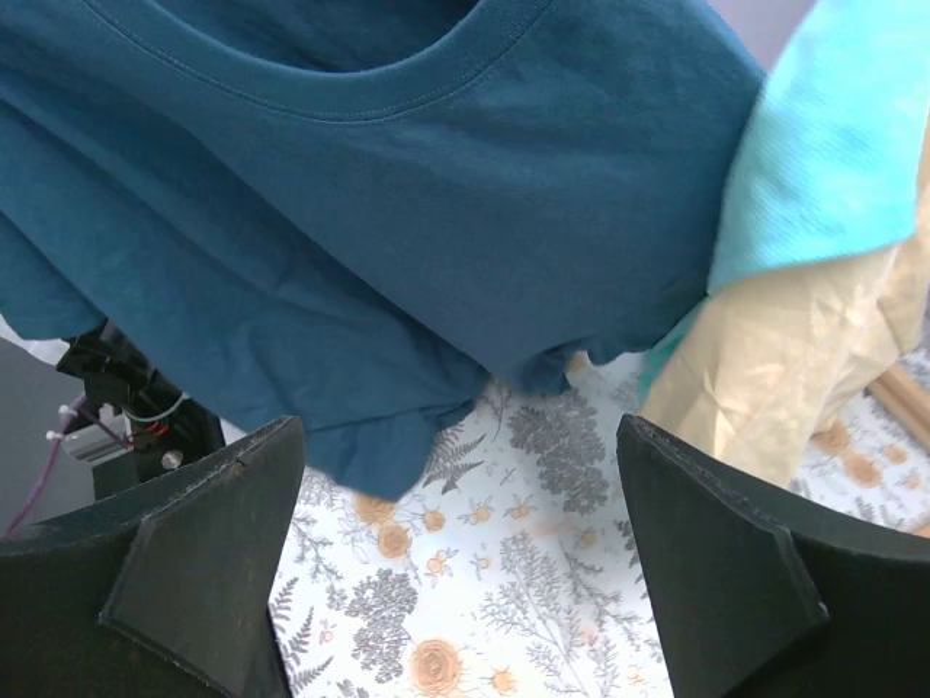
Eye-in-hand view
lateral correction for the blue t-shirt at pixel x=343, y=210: left
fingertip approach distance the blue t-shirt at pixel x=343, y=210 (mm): 149
